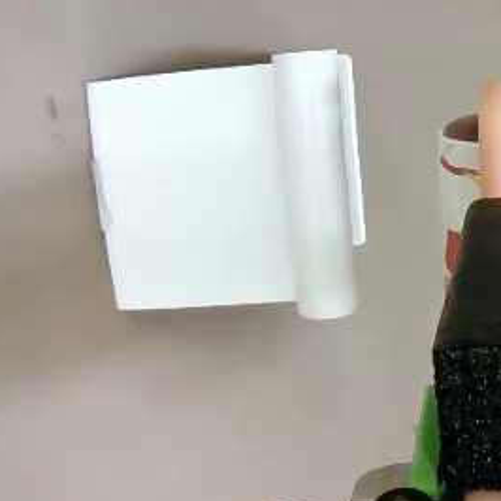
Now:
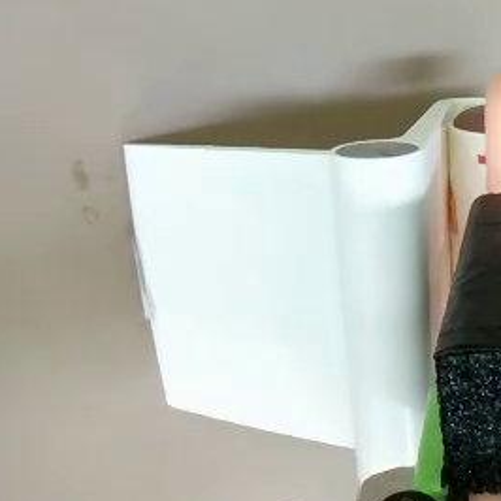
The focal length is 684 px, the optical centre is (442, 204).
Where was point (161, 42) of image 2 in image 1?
[112, 5]
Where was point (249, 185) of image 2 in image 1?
[199, 98]
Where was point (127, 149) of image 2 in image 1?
[89, 87]
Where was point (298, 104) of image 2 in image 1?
[209, 57]
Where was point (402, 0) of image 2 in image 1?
out of view
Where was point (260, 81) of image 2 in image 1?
[182, 39]
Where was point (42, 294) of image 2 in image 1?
[17, 213]
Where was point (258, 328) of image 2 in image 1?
[207, 213]
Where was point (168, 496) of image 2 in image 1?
[120, 406]
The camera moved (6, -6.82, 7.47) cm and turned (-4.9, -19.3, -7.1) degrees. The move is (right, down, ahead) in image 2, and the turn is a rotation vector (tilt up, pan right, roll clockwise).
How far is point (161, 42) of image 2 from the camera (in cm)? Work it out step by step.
Same point in image 1: (112, 5)
Lens distortion: too large to triangulate
Estimated depth ~ 21.9 cm
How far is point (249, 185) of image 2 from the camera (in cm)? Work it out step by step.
Same point in image 1: (199, 98)
Lens distortion: too large to triangulate
Estimated depth ~ 20.6 cm
